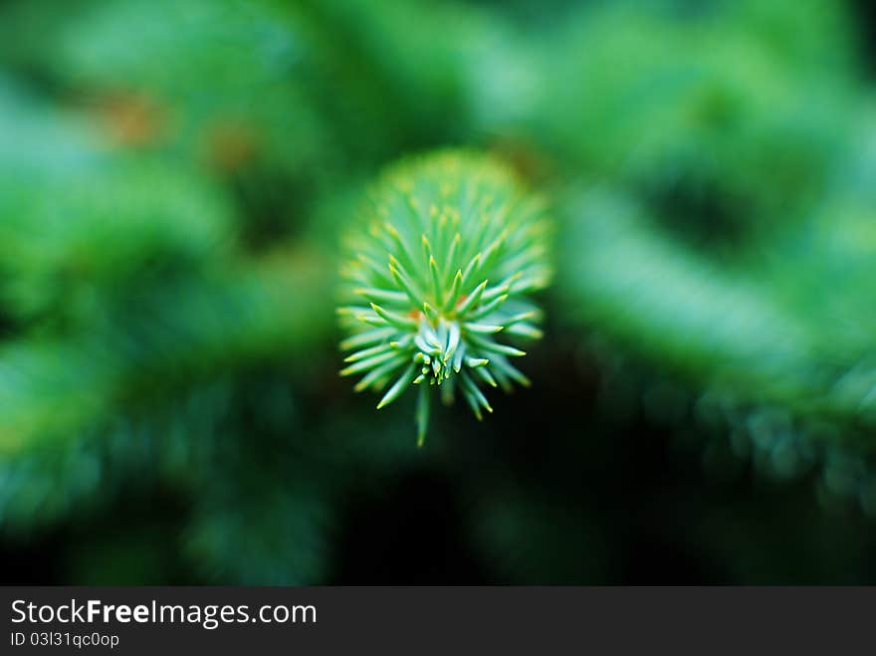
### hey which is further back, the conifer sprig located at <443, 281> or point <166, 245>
point <166, 245>

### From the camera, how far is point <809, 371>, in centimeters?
18.3 centimeters

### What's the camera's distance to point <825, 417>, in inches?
7.0 inches

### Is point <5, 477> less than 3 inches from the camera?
no

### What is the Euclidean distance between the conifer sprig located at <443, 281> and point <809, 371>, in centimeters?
8.9 centimeters

